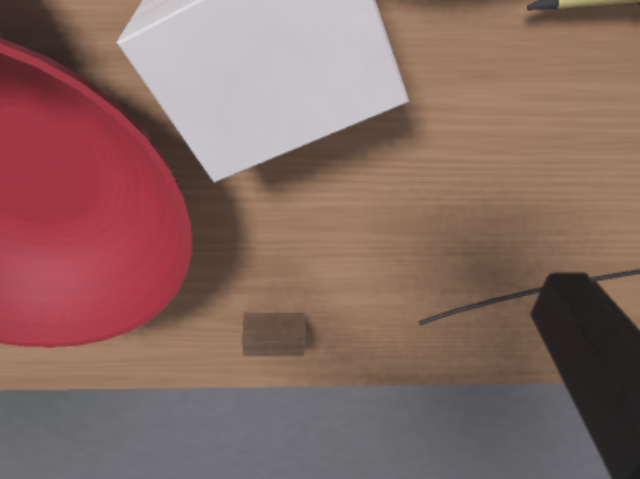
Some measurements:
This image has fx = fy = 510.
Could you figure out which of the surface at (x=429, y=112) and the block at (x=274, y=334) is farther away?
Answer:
My answer is the block at (x=274, y=334).
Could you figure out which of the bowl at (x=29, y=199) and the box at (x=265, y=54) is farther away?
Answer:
My answer is the bowl.
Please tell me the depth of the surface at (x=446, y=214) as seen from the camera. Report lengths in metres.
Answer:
Maybe 0.267 metres.
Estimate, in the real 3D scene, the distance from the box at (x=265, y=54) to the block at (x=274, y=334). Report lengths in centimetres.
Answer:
roughly 17.7 centimetres
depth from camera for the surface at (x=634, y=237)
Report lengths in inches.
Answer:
11.3 inches.
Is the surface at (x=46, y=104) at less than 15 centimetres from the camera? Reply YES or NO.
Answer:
NO
